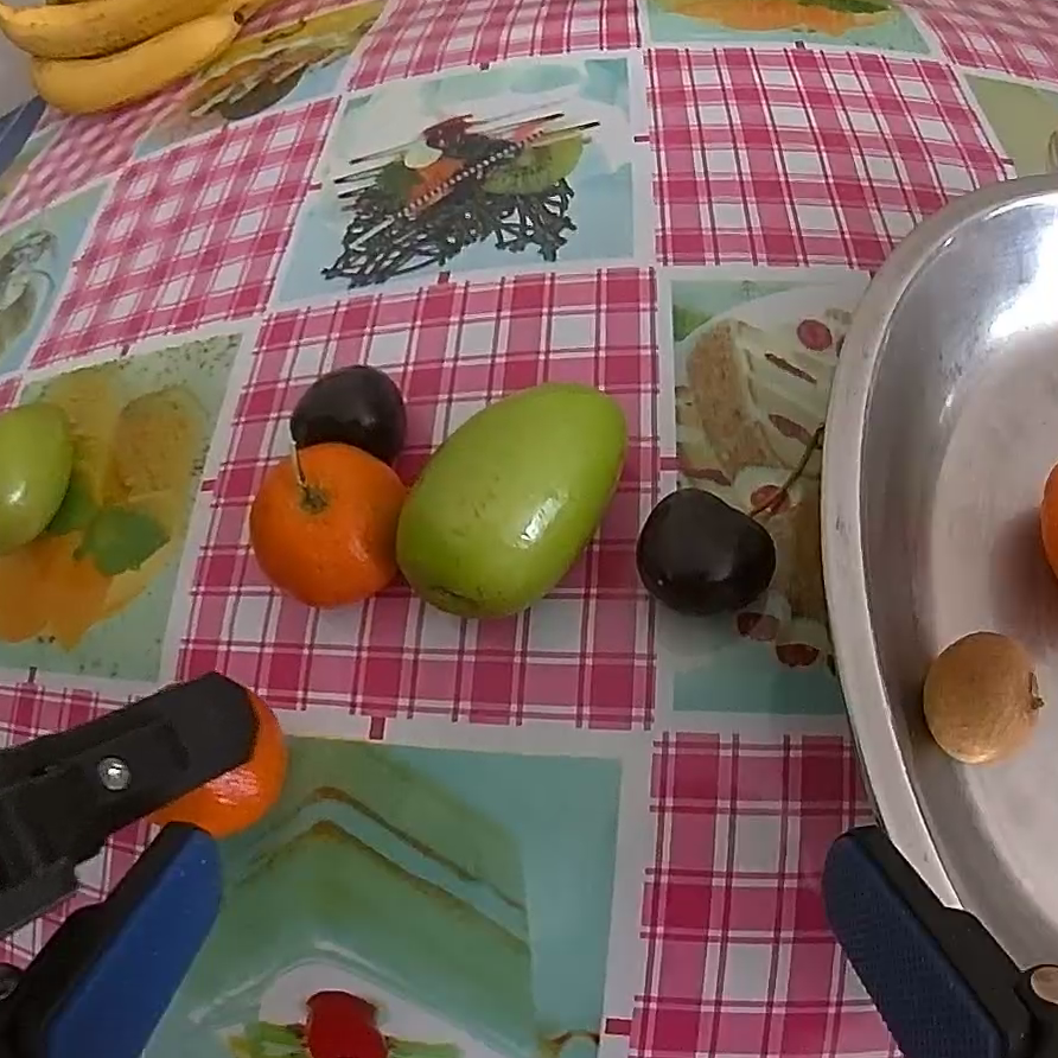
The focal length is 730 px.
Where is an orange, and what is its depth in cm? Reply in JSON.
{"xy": [327, 503], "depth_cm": 14.6}
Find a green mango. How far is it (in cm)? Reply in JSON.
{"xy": [505, 503], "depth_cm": 13.3}
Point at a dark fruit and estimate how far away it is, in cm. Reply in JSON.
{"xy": [355, 407], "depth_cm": 16.1}
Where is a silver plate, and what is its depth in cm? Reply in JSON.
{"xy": [974, 364], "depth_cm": 14.5}
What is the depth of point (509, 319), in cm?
18.4
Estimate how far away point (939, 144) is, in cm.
17.3
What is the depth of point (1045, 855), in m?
0.116
